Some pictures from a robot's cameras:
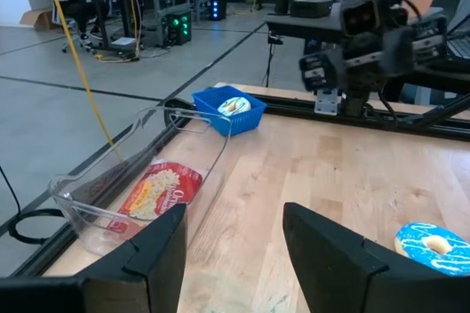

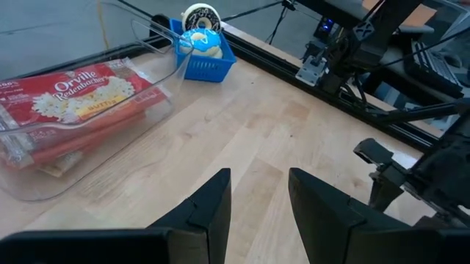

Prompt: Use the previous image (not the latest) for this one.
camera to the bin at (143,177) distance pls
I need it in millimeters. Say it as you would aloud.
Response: four hundred eighty-one millimetres

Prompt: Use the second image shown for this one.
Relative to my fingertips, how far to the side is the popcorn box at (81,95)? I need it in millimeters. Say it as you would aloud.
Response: left: one hundred ninety-seven millimetres

